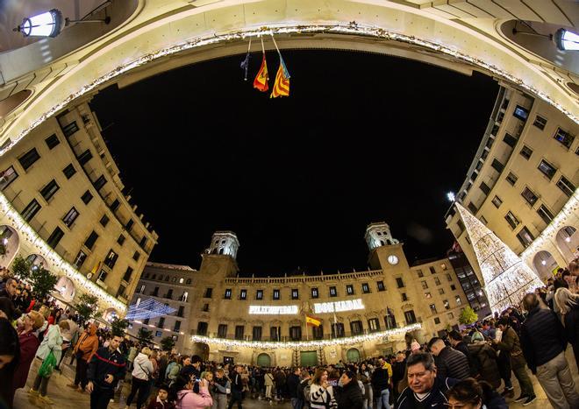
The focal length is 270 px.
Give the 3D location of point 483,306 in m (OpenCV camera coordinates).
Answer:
(34.61, 18.28, 47.53)

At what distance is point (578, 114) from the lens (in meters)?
8.55

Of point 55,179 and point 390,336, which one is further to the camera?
point 390,336

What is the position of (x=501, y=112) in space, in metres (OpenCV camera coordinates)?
(19.91, -8.66, 25.08)

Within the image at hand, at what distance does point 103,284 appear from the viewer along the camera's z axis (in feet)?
88.8

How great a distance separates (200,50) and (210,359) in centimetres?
4003

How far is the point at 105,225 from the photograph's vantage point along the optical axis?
28453 millimetres

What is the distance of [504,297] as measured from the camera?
1516 centimetres

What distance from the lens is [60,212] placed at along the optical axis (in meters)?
22.9

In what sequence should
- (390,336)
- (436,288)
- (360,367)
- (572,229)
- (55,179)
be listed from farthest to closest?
1. (436,288)
2. (390,336)
3. (55,179)
4. (572,229)
5. (360,367)

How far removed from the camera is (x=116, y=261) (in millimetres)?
29688

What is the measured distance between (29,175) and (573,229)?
39.6 metres

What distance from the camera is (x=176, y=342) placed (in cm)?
3969

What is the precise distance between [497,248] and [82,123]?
34232 mm

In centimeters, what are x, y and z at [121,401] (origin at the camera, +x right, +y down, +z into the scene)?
(-495, 582, 787)

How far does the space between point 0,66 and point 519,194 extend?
105 feet

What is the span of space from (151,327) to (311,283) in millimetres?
25997

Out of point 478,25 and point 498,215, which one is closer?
point 478,25

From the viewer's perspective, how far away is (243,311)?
4088 cm

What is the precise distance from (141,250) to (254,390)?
80.4ft

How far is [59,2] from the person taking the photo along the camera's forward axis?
17.1 feet

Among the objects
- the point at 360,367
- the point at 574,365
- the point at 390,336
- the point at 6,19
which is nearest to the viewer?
the point at 6,19

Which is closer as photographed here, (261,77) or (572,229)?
(261,77)
